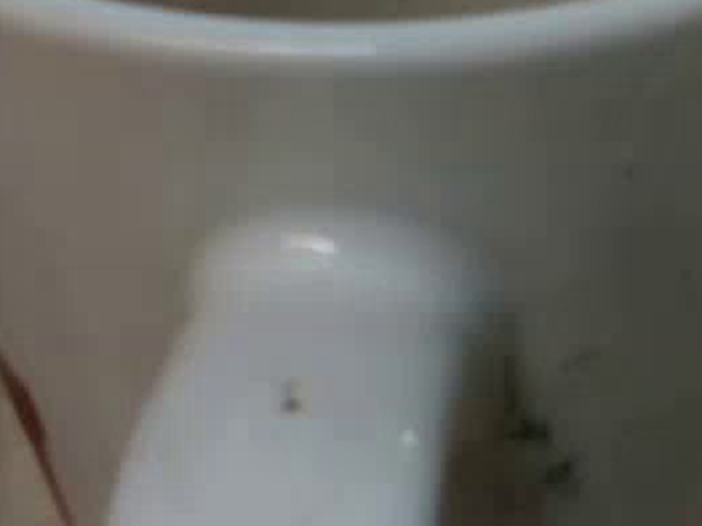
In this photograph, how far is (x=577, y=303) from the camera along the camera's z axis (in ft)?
0.32

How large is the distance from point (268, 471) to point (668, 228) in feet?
0.10

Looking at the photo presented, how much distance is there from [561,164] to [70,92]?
0.03 metres

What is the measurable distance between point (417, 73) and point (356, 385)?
0.054ft

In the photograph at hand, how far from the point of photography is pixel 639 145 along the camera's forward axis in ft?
0.29

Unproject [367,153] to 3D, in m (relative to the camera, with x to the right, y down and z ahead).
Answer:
(0.001, -0.006, 0.089)

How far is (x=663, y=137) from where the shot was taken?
90 mm

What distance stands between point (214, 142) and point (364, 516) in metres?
0.02

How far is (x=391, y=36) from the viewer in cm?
8.7

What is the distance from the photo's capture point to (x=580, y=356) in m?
0.10

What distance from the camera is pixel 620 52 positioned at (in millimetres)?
86

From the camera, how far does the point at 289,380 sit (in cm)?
8.6

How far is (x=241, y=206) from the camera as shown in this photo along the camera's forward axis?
93 millimetres

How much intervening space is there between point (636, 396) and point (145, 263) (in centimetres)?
3.2

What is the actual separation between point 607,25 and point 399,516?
28 mm

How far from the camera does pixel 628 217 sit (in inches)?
3.66

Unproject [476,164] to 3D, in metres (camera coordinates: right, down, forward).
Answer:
(0.007, -0.005, 0.089)

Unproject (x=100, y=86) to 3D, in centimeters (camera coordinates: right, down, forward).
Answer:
(-1.4, -0.9, 9.2)
